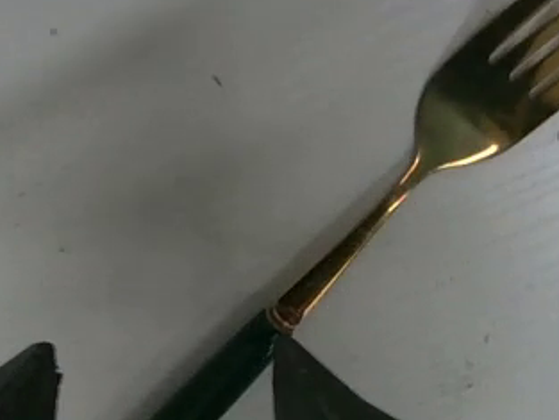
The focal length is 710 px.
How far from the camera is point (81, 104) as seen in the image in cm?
16.0

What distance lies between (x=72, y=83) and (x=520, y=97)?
3.79 inches

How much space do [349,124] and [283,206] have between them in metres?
0.024

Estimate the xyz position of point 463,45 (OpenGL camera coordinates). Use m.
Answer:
(0.036, 0.033, -0.150)

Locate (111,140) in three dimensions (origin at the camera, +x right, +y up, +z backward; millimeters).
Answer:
(-39, 16, -163)

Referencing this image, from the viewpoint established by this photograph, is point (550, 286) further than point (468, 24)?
Yes

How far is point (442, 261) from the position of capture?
16.9 centimetres

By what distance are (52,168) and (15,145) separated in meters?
0.010

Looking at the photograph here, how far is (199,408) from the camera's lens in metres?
0.186

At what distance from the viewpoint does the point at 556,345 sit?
0.576 feet

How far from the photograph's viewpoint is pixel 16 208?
0.172 metres

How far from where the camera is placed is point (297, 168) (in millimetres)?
163

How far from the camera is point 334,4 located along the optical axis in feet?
0.488

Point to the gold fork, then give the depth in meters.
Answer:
[402,195], 0.164 meters

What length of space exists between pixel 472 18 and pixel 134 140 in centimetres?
7.6

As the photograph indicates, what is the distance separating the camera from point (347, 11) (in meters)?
0.149
